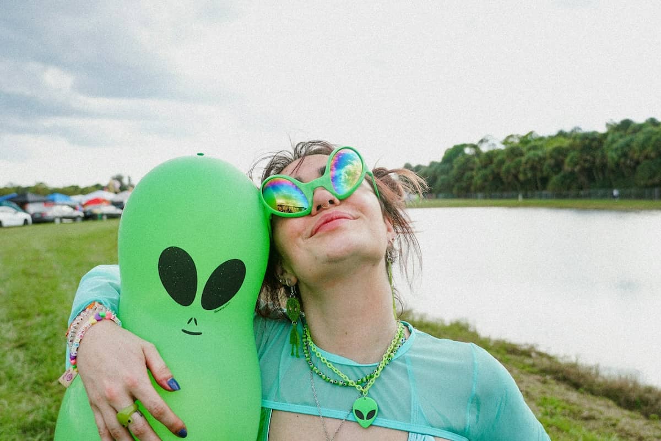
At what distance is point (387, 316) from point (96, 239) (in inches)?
655

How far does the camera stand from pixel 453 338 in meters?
6.18

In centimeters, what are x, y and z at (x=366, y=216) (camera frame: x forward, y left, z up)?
(189, -14, 2)

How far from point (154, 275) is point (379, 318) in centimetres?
86

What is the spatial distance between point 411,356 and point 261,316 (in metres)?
0.71

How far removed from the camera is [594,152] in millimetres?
47312

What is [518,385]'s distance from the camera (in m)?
4.79

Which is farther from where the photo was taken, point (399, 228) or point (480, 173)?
point (480, 173)

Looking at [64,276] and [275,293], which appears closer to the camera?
[275,293]

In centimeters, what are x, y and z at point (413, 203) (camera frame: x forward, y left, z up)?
(288, -51, 10)

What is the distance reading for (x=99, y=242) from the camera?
15.5 m

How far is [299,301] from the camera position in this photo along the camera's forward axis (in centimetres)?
218

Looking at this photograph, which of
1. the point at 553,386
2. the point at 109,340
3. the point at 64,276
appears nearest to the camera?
the point at 109,340

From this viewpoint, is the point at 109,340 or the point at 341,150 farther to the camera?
the point at 341,150

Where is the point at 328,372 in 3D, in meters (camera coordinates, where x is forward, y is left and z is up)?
(1.76, 0.01, -0.57)

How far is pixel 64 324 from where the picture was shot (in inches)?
218

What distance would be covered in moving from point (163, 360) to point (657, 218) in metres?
30.9

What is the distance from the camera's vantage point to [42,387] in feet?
12.6

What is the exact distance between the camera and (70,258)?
11.4 meters

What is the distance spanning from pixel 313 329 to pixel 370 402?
42cm

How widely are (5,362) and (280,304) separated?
11.6ft

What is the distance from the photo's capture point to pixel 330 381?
5.66 feet

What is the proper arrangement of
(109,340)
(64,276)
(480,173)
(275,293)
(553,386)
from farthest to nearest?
(480,173), (64,276), (553,386), (275,293), (109,340)
